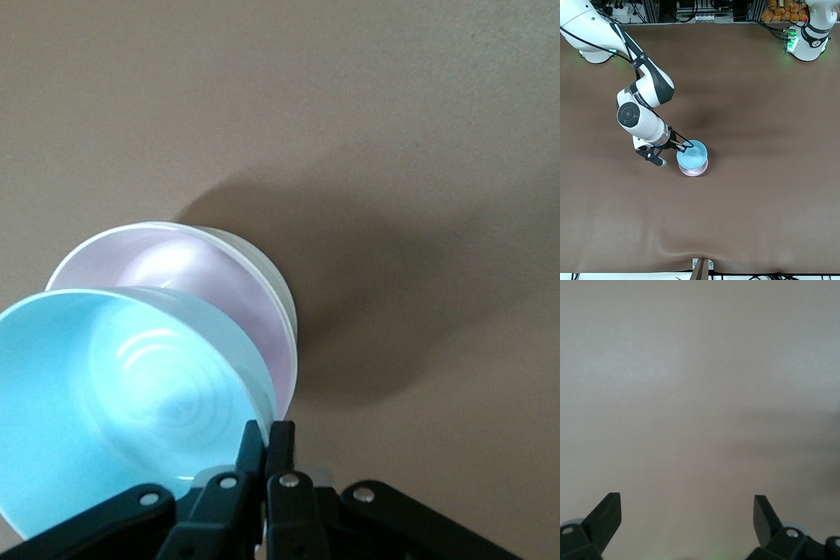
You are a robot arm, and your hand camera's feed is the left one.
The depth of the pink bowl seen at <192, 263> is 23cm.
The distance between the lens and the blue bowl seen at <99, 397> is 20cm.
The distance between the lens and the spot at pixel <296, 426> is 25cm.
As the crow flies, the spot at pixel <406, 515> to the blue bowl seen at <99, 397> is 15cm.
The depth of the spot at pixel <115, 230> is 21cm.
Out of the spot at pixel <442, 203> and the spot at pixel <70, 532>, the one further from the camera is the spot at pixel <442, 203>.
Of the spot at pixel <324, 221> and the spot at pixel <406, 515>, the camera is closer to the spot at pixel <406, 515>.
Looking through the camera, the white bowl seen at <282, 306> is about 21cm away.
